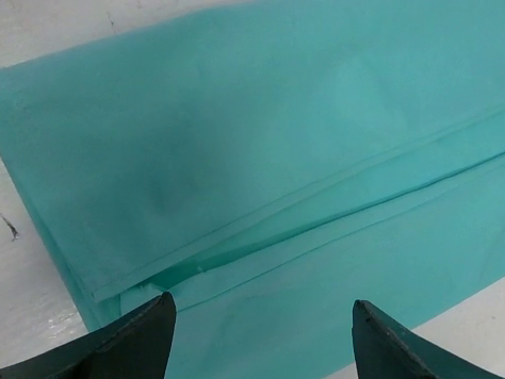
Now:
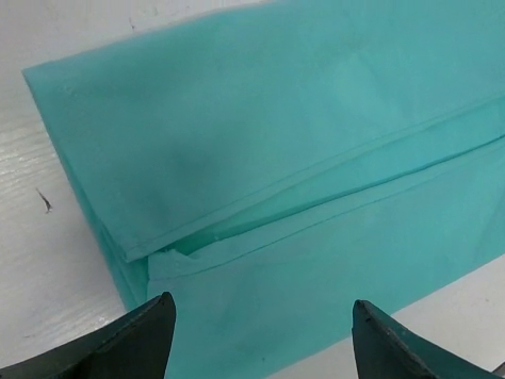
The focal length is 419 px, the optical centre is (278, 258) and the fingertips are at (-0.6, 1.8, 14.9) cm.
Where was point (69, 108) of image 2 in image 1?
[21, 125]
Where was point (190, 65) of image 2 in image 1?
[171, 71]
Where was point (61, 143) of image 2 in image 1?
[13, 166]
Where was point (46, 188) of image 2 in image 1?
[11, 213]
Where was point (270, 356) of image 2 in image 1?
out of view
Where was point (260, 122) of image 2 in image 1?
[250, 137]
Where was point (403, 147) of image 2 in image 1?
[408, 162]
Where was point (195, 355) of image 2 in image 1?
out of view
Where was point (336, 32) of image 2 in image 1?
[337, 32]
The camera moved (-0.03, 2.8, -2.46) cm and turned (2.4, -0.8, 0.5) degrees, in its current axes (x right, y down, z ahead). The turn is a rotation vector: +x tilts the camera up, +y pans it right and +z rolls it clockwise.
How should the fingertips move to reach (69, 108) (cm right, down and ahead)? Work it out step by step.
Match in image 1: (21, 125)
Lens distortion: small
Corrected for the turn = (21, 125) rotated by (-2.4, 0.8, -0.5) degrees = (31, 147)
Shift in y = 147 - 108 = 39 px
Pixels from centre = 147 - 258 = -111 px
Depth = (focal length × move down - pixels from centre × move ahead) / shift = (419 × 2.8 - (-111) × (-2.46)) / 39 = (1173.2 - 273.06) / 39 = 900.14 / 39 = 23.1 cm
Right of the camera ≈ -11.7 cm
Down from the camera ≈ -8.4 cm
Offset = (right, down, depth) - fingertips = (-11.7, -8.4, 23.1) - (-0.6, 1.8, 14.9) = (-11.1, -10.2, 8.2) cm
If I closed now, would that point be between the fingertips? no
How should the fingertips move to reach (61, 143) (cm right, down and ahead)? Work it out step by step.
Match in image 1: (13, 166)
Lens distortion: small
Corrected for the turn = (13, 166) rotated by (-2.4, 0.8, -0.5) degrees = (23, 187)
Shift in y = 187 - 143 = 44 px
Pixels from centre = 187 - 258 = -71 px
Depth = (focal length × move down - pixels from centre × move ahead) / shift = (419 × 2.8 - (-71) × (-2.46)) / 44 = (1173.2 - 174.66) / 44 = 998.54 / 44 = 22.7 cm
Right of the camera ≈ -12.0 cm
Down from the camera ≈ -6.3 cm
Offset = (right, down, depth) - fingertips = (-12.0, -6.3, 22.7) - (-0.6, 1.8, 14.9) = (-11.4, -8.1, 7.8) cm
If I closed now, would that point be between the fingertips? no
